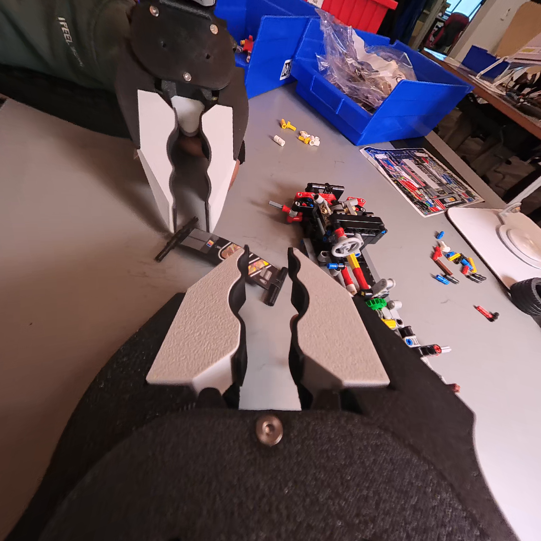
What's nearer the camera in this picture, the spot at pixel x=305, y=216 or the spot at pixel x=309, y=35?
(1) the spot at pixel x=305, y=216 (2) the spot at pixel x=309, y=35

1

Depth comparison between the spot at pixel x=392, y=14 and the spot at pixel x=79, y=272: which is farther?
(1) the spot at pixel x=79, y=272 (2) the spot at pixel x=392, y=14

2

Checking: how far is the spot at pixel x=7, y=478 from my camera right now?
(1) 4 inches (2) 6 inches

1

